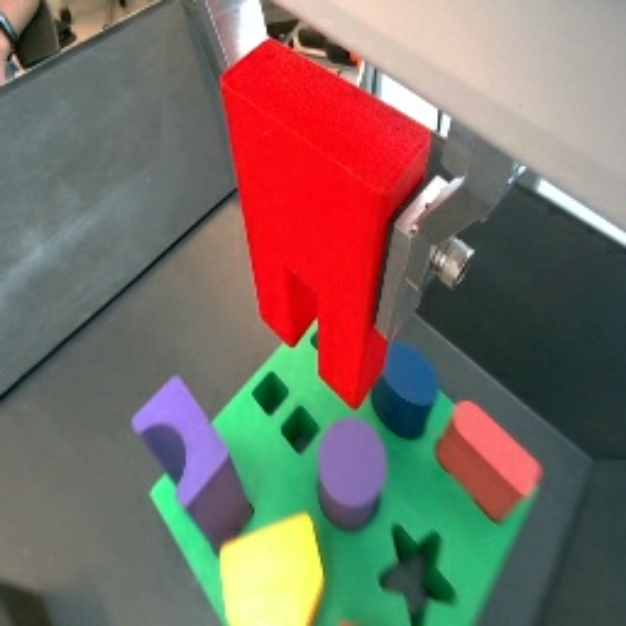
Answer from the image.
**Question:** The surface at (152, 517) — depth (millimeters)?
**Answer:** about 358 mm

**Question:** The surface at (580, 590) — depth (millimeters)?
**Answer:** about 303 mm

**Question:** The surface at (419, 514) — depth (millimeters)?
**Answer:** about 304 mm

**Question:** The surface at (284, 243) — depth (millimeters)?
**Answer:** about 150 mm

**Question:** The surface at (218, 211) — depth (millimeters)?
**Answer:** about 543 mm

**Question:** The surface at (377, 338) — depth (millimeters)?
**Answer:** about 164 mm

